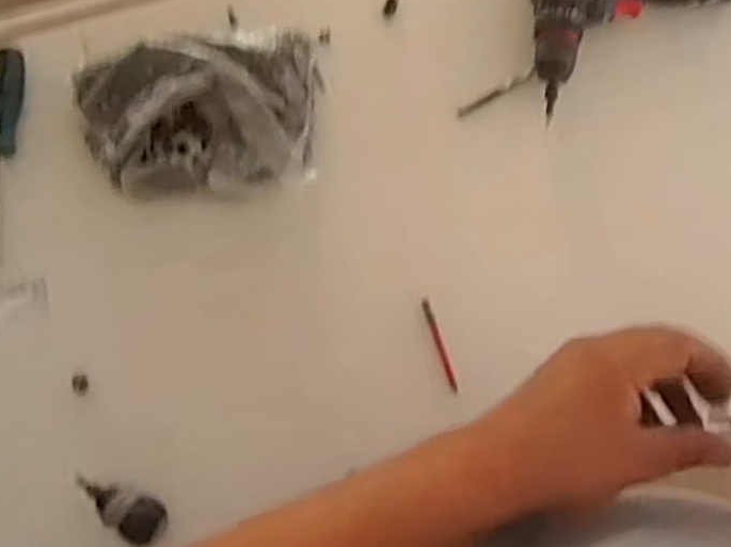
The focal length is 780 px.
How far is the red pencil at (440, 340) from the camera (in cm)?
71.5
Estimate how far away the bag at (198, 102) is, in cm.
74.6
